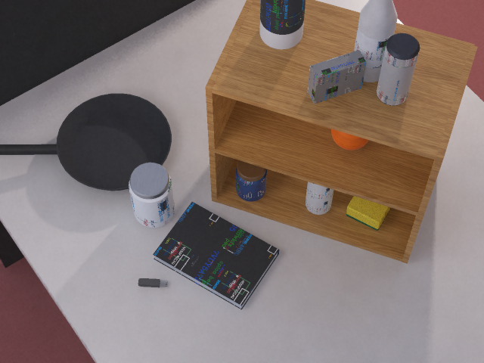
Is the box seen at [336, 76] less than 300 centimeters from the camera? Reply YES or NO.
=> YES.
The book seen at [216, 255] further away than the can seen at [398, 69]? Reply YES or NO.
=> YES.
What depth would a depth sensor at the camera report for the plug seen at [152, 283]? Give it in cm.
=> 187 centimeters.
